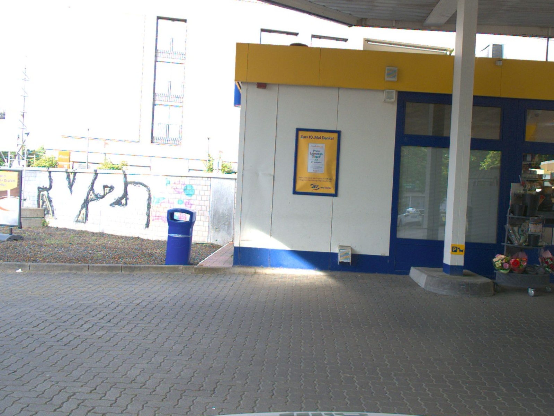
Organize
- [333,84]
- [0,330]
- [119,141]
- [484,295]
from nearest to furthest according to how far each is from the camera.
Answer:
[0,330] → [484,295] → [333,84] → [119,141]

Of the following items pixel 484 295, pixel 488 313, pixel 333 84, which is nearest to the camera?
pixel 488 313

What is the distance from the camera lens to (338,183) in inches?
363

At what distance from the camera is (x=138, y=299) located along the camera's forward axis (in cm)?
725

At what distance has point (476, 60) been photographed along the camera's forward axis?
8231 mm

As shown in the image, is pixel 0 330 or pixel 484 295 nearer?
pixel 0 330

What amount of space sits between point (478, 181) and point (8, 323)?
7172 millimetres

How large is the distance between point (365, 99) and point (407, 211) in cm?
191

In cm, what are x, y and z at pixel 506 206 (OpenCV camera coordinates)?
(380, -2, 916)

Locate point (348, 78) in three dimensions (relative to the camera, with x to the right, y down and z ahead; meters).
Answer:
(1.17, -2.00, 9.05)

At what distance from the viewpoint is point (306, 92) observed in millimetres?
9196

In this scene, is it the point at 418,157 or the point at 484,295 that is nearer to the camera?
the point at 484,295

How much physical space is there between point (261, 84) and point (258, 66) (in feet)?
0.94

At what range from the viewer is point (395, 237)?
9.23 meters

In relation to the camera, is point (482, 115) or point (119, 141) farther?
point (119, 141)

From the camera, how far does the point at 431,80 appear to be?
9.03 metres

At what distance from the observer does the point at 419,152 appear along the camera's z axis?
925 centimetres

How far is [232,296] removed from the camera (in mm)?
7439

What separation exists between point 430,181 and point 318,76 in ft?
8.21

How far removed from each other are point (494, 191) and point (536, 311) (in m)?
2.70

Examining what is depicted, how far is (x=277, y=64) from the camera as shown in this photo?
912cm

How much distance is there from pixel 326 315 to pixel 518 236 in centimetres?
345

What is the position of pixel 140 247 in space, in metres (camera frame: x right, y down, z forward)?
(-3.09, 0.84, 12.79)
